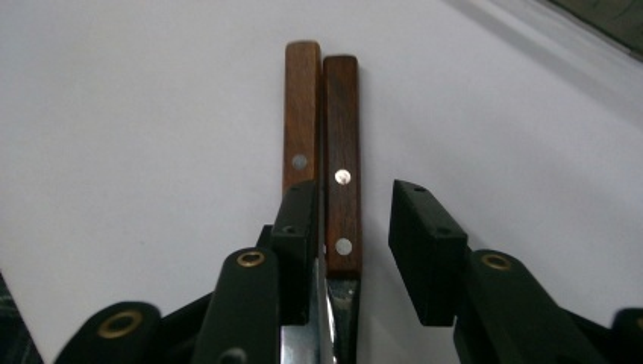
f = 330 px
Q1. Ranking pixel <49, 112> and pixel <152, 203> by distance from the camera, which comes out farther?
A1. Pixel <49, 112> is further.

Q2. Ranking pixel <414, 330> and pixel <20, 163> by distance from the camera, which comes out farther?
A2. Pixel <20, 163> is further.

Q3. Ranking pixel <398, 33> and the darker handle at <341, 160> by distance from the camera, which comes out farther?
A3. Pixel <398, 33> is further.

